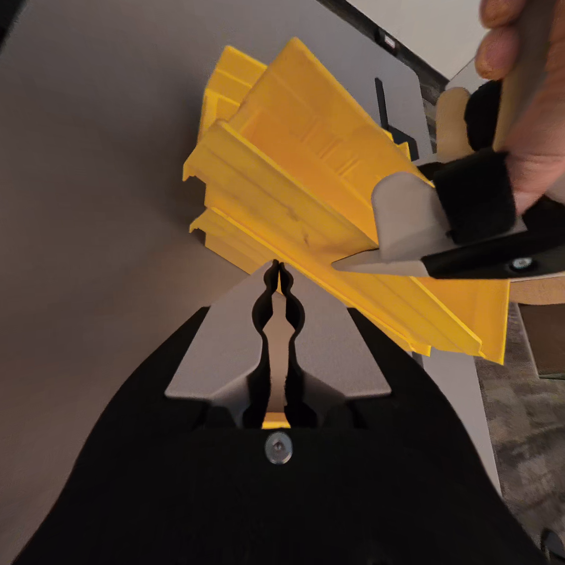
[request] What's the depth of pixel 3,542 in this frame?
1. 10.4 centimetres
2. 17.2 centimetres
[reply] 2
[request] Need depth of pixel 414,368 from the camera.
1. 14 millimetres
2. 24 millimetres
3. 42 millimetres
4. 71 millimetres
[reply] 4
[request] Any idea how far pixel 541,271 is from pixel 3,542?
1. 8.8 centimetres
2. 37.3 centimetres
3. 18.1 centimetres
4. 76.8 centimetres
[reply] 2
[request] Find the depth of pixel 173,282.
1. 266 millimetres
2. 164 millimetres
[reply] 1
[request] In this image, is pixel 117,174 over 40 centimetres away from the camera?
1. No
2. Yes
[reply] 1
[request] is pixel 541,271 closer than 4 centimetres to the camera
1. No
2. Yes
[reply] 1
